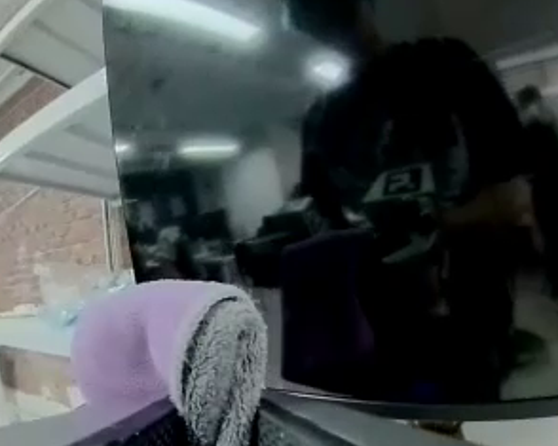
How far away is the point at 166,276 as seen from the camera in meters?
0.26

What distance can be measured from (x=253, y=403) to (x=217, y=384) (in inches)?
0.64

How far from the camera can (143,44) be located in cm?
25.6

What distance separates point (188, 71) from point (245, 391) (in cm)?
25.4

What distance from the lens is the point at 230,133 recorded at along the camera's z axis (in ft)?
0.73

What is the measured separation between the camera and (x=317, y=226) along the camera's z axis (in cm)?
20.5

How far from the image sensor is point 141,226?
0.27 m

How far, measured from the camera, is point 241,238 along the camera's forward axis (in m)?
0.23

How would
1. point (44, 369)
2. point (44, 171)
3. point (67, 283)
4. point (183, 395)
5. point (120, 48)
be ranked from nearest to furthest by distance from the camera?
point (183, 395)
point (120, 48)
point (67, 283)
point (44, 171)
point (44, 369)

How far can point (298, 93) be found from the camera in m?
0.20

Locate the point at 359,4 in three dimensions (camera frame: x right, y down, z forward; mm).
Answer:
(62, -151, 178)

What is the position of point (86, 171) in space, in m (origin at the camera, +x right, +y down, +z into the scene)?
(-0.576, -0.168, 0.740)

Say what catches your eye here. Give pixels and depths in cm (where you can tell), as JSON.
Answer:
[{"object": "TV screen", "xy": [435, 101], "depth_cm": 17.0}, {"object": "purple cloth", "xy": [141, 344]}]

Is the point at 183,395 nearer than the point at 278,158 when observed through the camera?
Yes

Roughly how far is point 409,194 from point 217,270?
15.8 cm

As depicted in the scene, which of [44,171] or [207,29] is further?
[44,171]

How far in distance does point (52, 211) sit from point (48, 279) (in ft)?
4.11

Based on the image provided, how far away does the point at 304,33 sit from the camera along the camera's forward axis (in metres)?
0.19
